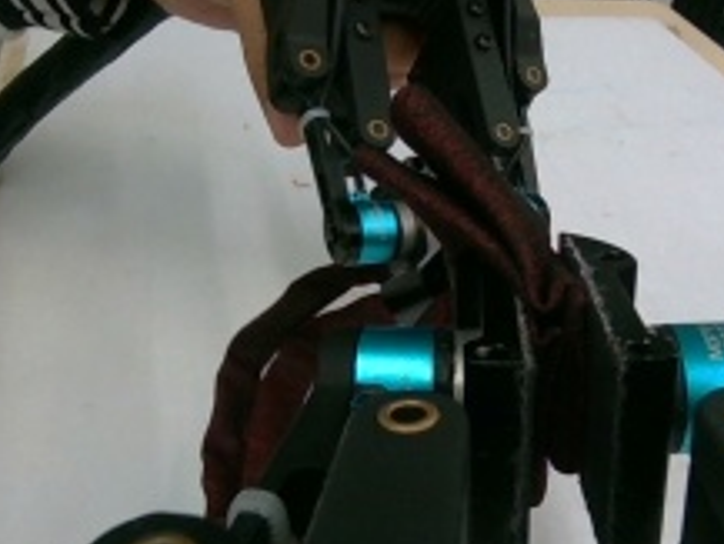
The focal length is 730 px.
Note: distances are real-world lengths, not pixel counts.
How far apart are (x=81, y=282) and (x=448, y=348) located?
0.931 feet

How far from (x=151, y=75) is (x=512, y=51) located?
336mm

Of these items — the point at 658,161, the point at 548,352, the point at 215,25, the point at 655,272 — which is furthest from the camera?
the point at 658,161

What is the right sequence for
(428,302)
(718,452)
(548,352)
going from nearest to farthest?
1. (718,452)
2. (548,352)
3. (428,302)

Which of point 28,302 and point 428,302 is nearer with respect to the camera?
point 428,302

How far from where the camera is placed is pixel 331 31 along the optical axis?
0.174 meters

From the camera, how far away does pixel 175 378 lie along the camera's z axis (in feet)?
0.975

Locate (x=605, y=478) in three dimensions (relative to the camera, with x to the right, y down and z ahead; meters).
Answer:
(0.029, 0.024, 0.082)

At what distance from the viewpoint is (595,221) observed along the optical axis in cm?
38.9

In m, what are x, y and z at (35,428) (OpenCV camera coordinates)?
(-0.116, 0.056, 0.279)

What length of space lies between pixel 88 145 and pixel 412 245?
299 millimetres

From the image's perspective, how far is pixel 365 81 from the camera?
17.3 cm

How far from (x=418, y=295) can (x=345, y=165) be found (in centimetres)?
3.5

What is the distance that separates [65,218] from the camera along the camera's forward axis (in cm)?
37.0

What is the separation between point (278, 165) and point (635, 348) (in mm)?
352

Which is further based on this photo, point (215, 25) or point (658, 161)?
point (658, 161)

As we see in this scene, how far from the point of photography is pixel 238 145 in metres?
0.425

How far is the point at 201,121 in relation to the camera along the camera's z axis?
1.456 feet

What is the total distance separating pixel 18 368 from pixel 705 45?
0.624 metres

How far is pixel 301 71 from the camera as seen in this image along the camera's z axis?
16.8 centimetres

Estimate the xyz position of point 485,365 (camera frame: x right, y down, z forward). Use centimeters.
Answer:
(1.4, 1.1, 8.1)

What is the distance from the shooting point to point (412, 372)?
85 mm

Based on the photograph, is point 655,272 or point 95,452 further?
point 655,272
